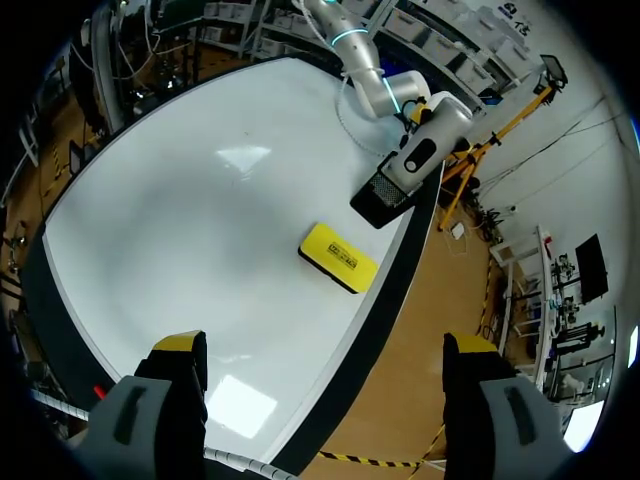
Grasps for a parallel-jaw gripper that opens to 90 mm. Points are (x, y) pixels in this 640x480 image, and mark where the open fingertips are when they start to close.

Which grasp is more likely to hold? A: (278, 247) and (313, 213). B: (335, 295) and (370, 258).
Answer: B

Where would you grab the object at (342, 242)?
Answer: [[312, 281], [347, 238]]

